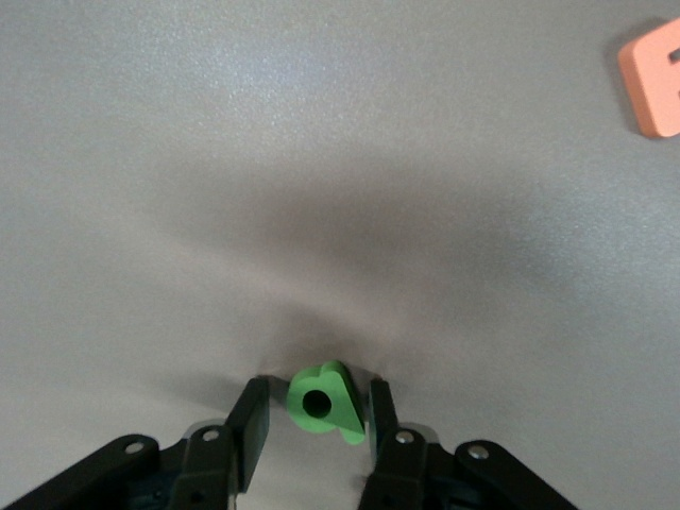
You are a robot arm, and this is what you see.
The z-distance from the camera to the green letter at x=324, y=402 is 0.159 m.
In the real scene, the green letter at x=324, y=402 and the spot at pixel x=481, y=226 are separated by 0.088 m, point to point.
The camera's distance to the spot at pixel x=102, y=356 comes out to 0.156 m.
